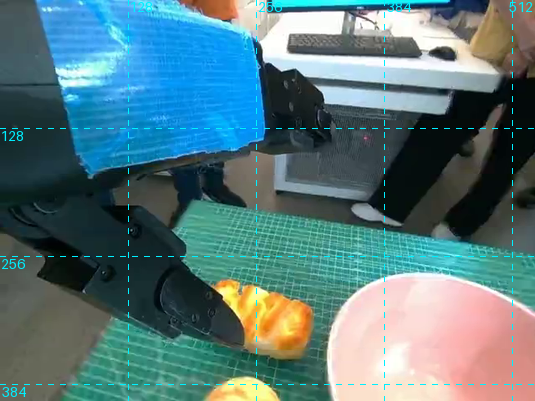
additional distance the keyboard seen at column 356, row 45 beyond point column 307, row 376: 28.4 inches
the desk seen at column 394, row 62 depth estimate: 38.5 inches
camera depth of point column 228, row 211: 20.1 inches
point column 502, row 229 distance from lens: 59.2 inches
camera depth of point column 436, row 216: 61.8 inches
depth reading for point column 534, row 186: 65.8 inches
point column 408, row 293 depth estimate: 11.6 inches
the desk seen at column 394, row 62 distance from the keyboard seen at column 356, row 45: 5.5 inches
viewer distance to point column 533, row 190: 65.1 inches
